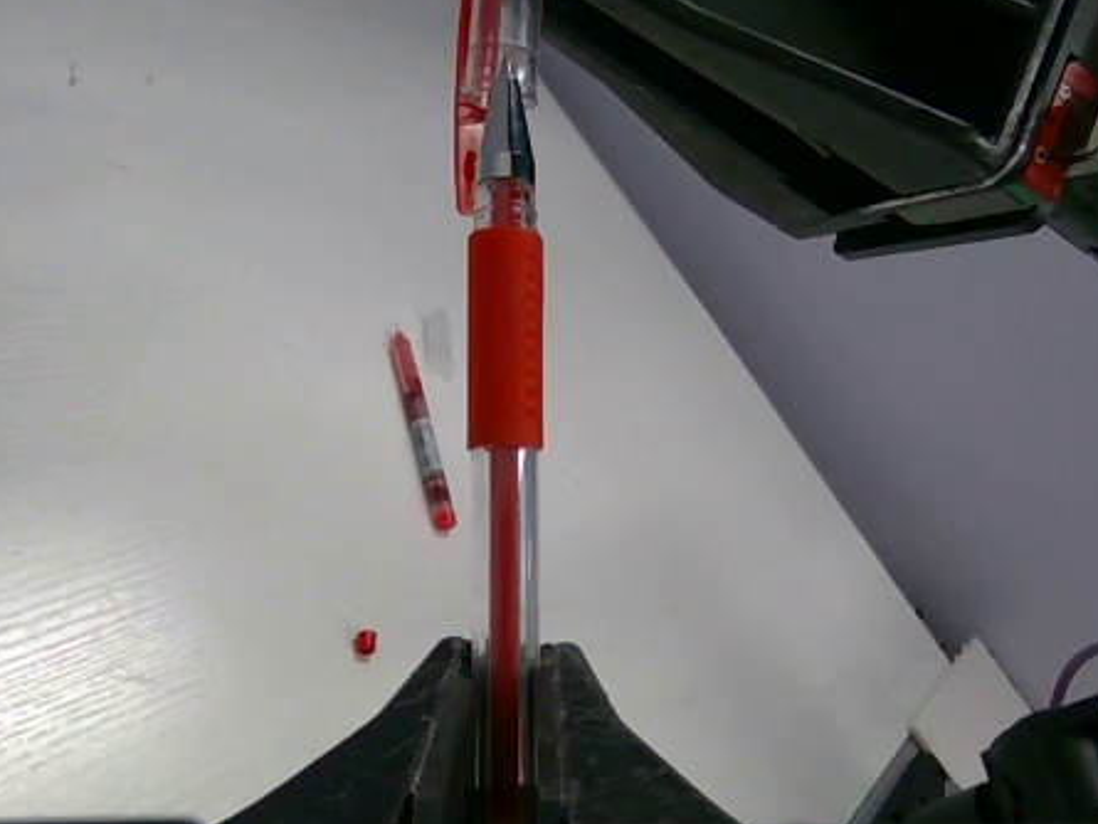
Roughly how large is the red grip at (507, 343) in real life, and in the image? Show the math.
True size: about 2.9 cm
Endpoints: (507, 228), (507, 447)
Size in pixels = 447 - 228 = 219 px
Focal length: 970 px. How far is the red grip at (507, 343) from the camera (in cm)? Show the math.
Distance from the camera = focal length * true size / size in pixels = 970 * 2.9 / 219 = 12.8 cm
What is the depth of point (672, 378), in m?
0.68
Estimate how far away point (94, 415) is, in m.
0.36
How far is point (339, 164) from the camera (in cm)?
54.8
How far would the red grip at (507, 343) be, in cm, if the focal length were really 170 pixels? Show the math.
Distance from the camera = focal length * true size / size in pixels = 170 * 2.9 / 219 = 2.3 cm
